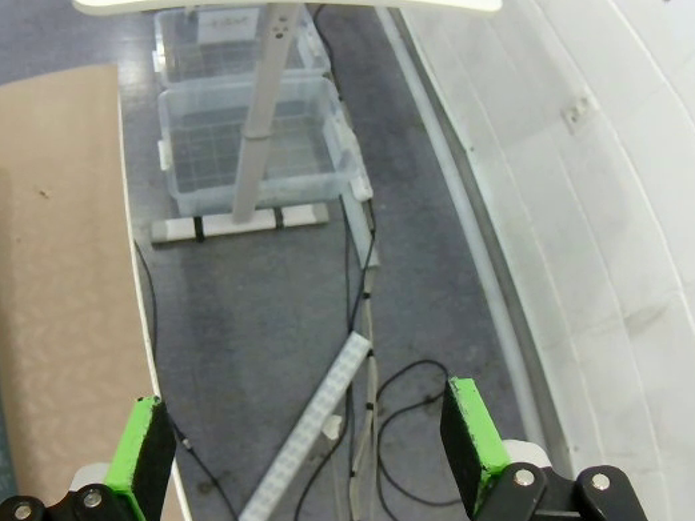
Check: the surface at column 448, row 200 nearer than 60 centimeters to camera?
no
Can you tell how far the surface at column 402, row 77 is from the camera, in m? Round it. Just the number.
1.73
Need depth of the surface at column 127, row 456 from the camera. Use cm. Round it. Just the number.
10
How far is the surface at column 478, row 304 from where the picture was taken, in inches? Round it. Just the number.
57
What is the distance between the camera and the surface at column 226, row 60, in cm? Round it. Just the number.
155
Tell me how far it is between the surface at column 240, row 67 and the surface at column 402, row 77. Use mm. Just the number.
594
